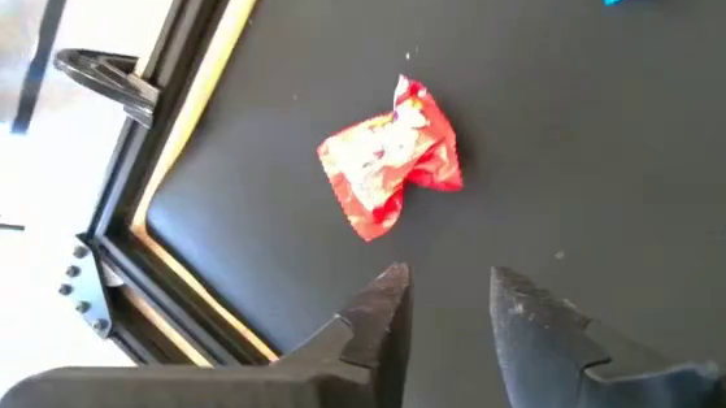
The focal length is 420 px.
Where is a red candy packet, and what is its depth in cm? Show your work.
Pixel: (390, 151)
Edges: (333, 189), (449, 122)
Size in the image = sqrt((449 - 333)**2 + (189 - 122)**2) = 134 px
Physical size ~ 7.2 cm
Depth = focal length * physical size / size in the image = 420 * 7.2 / 134 = 22.6 cm
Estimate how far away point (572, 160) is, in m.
0.210
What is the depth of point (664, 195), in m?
0.200
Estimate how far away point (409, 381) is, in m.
0.265
